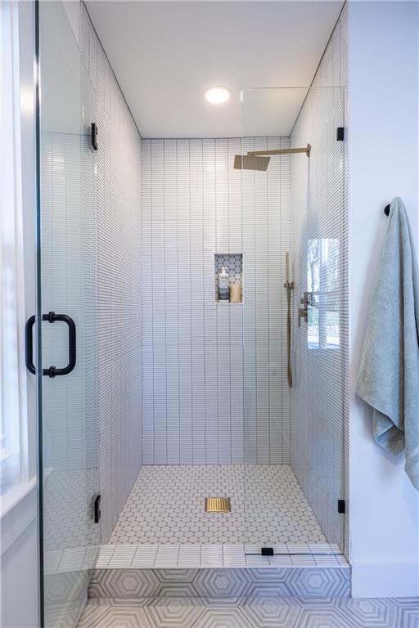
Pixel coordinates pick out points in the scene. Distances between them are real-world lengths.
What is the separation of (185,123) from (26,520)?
91.3 inches

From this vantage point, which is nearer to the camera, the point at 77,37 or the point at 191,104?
the point at 77,37

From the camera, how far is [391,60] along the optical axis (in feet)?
4.38

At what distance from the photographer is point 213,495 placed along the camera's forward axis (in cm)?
202

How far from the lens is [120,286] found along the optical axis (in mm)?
1914

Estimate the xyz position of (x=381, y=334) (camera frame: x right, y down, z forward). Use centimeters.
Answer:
(67, 8, 127)

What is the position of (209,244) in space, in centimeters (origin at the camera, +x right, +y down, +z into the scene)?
(0, -53, 249)

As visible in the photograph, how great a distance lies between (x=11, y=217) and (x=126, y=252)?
43.9 inches

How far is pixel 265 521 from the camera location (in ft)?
5.29

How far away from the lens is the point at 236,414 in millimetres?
2490

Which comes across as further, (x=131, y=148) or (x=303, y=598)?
(x=131, y=148)

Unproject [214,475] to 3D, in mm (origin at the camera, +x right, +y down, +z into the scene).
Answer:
(37, 1129, 2297)

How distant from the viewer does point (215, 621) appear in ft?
4.15

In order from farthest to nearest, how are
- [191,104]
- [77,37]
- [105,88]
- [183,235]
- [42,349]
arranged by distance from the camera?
[183,235], [191,104], [105,88], [77,37], [42,349]

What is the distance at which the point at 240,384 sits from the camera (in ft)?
8.19

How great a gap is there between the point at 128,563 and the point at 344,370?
4.00 ft

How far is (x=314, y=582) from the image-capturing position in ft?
4.44

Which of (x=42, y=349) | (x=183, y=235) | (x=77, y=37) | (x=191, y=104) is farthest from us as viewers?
(x=183, y=235)

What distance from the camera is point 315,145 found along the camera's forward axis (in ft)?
5.43

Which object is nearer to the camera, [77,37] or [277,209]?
[77,37]

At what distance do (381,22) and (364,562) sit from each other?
2.20 metres

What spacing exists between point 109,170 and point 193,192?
899 millimetres

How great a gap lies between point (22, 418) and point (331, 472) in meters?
1.31
